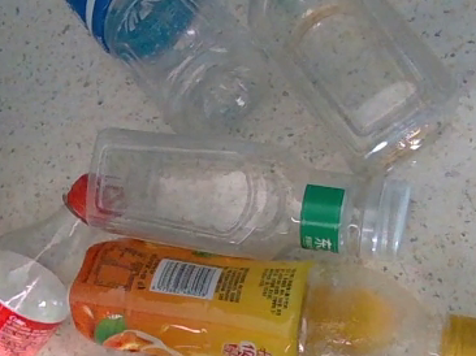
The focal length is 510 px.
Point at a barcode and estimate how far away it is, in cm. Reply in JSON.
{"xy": [174, 278], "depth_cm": 25.1}
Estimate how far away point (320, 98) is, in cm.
23.1
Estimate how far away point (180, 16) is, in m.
0.256
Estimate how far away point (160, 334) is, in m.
0.251
